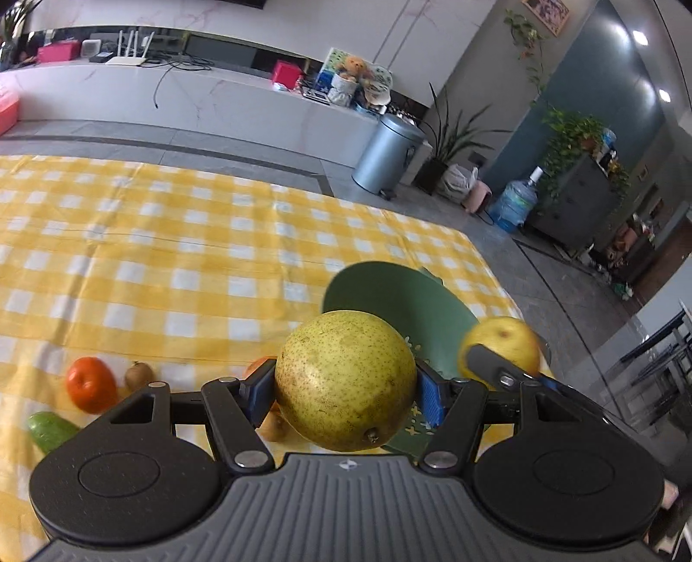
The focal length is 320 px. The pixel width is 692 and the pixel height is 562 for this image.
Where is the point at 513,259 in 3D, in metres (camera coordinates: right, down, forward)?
(1.096, -0.192, 1.937)

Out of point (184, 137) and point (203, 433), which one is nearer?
point (203, 433)

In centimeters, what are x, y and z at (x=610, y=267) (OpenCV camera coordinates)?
(360.1, -28.5, 333.9)

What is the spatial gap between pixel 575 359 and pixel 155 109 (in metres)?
2.549

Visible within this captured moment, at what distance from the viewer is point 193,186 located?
0.406 metres

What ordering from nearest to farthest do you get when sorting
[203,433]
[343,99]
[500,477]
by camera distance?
[500,477] < [203,433] < [343,99]

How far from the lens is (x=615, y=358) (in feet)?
6.040

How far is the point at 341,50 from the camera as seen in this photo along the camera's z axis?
1399 millimetres

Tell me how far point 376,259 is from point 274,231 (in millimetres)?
152

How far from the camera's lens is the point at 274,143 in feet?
4.925

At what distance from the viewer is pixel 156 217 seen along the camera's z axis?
338mm

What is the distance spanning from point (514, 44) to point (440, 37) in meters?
0.576

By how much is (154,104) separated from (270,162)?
67.1cm

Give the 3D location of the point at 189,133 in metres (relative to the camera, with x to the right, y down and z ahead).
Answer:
(-0.771, -0.755, 1.302)

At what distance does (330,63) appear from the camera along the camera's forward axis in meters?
1.437

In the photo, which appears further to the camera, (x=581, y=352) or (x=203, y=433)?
(x=581, y=352)

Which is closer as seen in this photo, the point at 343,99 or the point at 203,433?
the point at 203,433

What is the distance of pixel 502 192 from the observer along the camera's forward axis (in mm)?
2391

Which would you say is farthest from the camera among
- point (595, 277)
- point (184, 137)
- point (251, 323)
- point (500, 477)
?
point (595, 277)

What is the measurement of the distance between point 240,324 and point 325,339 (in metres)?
0.205

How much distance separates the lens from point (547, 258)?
2.415 m

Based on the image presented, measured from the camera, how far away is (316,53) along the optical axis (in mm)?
1390

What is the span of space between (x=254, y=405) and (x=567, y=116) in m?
2.797
